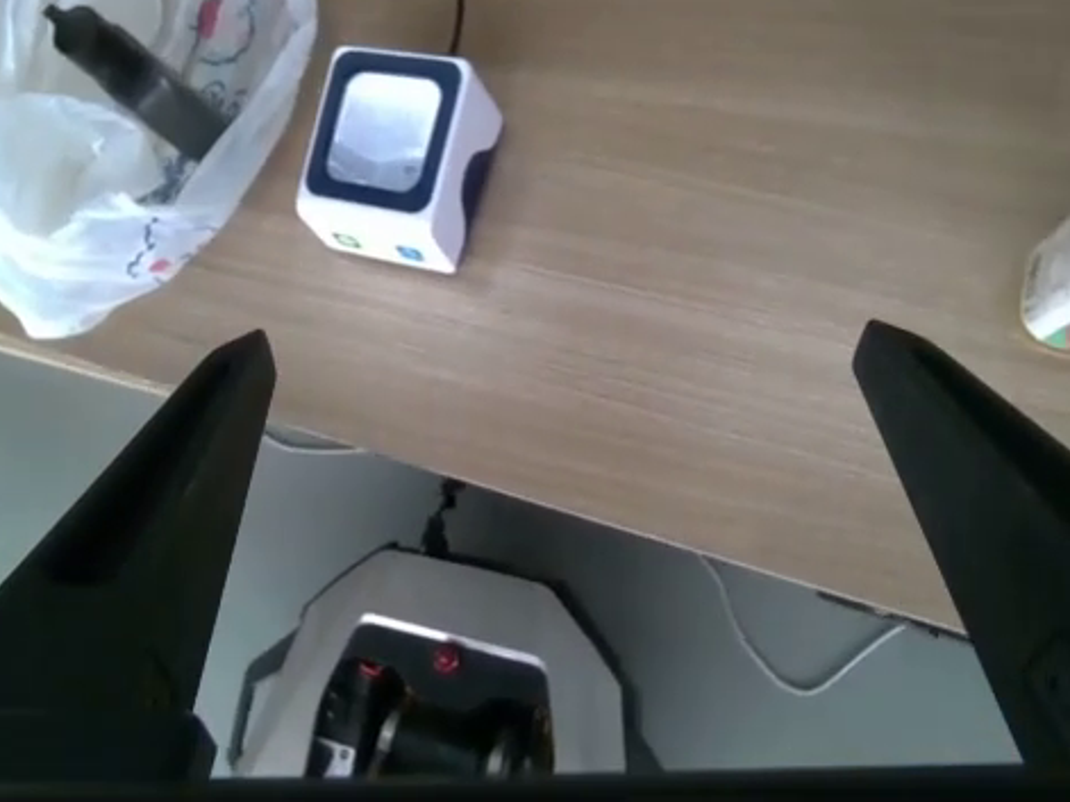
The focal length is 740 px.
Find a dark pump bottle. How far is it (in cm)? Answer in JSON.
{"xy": [96, 42], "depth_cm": 42.1}
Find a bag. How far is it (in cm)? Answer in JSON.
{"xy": [101, 207], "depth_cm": 43.4}
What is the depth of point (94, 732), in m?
0.063
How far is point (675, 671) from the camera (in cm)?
106.5
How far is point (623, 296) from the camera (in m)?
0.440
